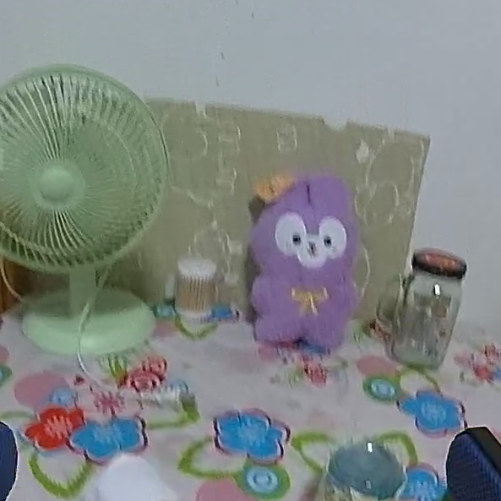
Looking at the image, the purple plush toy @ (305,238) is positioned relative to the green desk fan @ (61,155) in this vertical direction: down.
Horizontal move in the image needed to bring the green desk fan @ (61,155) to the purple plush toy @ (305,238): right.
